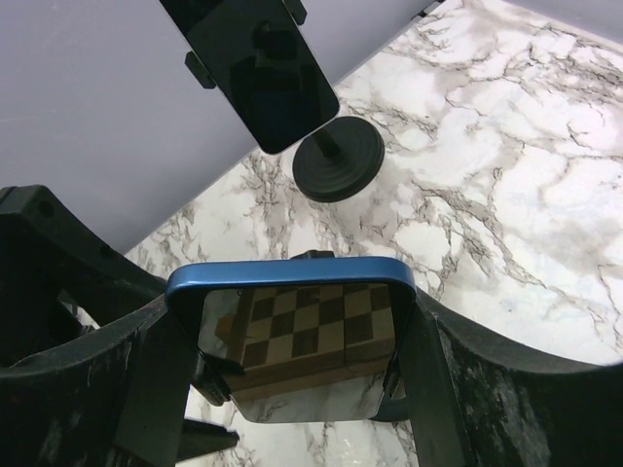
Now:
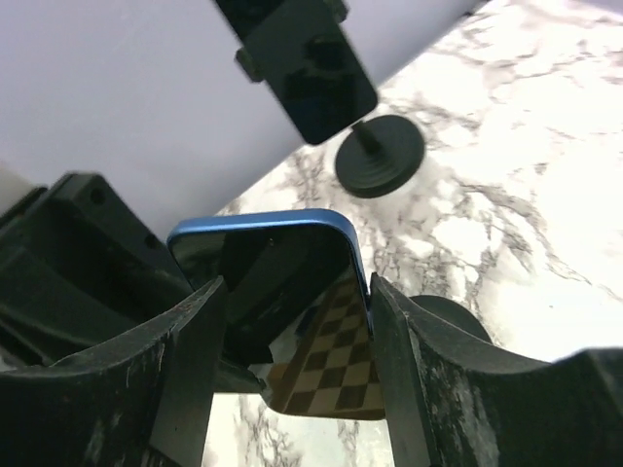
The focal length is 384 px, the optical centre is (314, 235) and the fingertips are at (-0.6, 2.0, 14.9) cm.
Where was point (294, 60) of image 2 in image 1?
[248, 65]
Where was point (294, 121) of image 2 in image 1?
[249, 126]
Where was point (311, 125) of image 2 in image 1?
[270, 132]
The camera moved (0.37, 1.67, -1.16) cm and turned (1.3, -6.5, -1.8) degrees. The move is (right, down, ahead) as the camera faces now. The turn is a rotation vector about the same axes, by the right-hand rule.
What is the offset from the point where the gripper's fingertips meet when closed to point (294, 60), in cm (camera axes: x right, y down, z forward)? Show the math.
In image 1: (248, 65)
Lens distortion: small
With the camera's turn undone = (248, 65) rotated by (-1.3, 6.5, 1.8) degrees = (298, 76)
Parallax in y = 76 - 60 = 16 px
Pixels from centre = 76 - 235 = -159 px
Depth = (focal length · move down - pixels from centre · move ahead) / parallax = (384 · 1.67 - (-159) · (-1.16)) / 16 = (641.28 - 184.44) / 16 = 456.84 / 16 = 28.6 cm
Right of the camera = (x - centre x) · depth / focal length = (294 - 314) · 28.6 / 384 = -1.5 cm
Down from the camera = (y - centre y) · depth / focal length = (60 - 235) · 28.6 / 384 = -13.0 cm
From the fingertips = (right, down, depth) - fingertips = (-1.5, -13.0, 28.6) - (-0.6, 2.0, 14.9) = (-0.9, -15.0, 13.7) cm
Would the fingertips close on that exact spot? no
